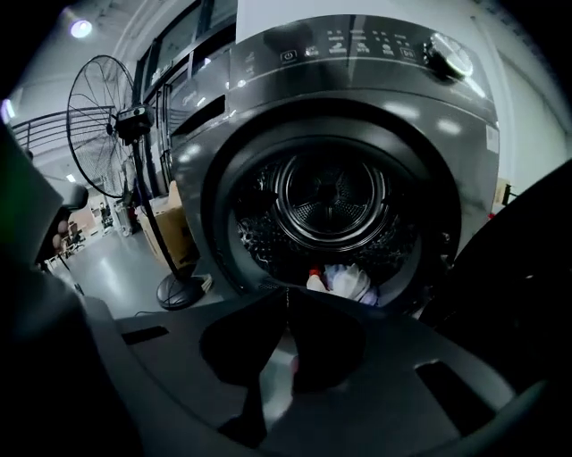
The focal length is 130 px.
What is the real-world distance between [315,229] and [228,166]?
0.545 m

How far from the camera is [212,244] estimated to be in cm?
28.1

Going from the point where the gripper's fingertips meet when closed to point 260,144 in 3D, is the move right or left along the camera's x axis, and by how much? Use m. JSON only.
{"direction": "left", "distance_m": 0.032}

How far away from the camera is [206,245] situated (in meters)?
0.286

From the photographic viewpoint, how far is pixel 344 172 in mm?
578

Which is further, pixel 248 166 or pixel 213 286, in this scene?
pixel 213 286

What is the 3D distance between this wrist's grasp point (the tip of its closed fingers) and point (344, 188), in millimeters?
589

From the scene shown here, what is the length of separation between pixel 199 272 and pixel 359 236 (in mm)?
907

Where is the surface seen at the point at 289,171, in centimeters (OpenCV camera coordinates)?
(-0.8, -23.9, 62.8)

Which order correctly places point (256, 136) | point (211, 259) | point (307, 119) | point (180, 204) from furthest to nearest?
point (180, 204) → point (211, 259) → point (256, 136) → point (307, 119)

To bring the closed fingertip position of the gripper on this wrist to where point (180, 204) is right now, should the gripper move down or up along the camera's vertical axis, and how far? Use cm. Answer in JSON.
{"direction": "up", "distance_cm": 18.3}

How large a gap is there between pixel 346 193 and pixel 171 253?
4.069 feet

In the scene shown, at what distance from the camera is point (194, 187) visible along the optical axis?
22.3 cm

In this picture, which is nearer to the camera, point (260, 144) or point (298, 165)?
point (260, 144)

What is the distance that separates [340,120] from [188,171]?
266 millimetres

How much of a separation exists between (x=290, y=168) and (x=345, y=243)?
44.5 cm

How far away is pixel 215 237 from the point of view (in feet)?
0.896

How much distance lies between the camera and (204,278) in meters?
0.673

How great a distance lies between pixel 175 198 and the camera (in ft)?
3.400

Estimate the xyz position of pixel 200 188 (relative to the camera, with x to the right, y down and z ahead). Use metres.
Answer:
(-0.165, -0.060, 0.218)

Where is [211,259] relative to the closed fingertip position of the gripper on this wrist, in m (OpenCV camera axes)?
(-0.189, 0.041, 0.192)

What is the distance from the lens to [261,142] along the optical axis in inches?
6.16

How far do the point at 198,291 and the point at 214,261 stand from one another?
1.959ft

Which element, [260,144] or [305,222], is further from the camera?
[305,222]

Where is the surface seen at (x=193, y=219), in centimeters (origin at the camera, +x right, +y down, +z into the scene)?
(-21.6, -0.5, 26.3)

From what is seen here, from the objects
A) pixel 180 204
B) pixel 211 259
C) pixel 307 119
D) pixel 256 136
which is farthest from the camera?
pixel 180 204

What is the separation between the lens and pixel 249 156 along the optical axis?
17.2 cm
